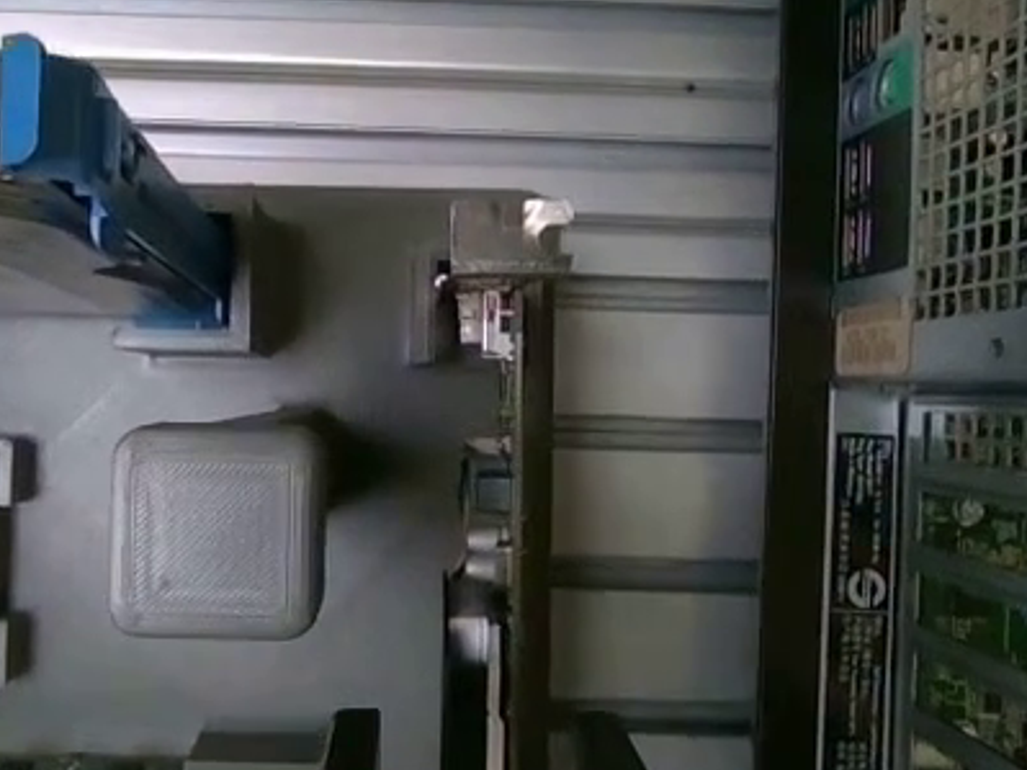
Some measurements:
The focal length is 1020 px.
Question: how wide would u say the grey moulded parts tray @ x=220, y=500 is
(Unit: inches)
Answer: 1.1 inches.

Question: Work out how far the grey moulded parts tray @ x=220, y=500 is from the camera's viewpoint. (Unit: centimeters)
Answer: 13.6 centimeters.

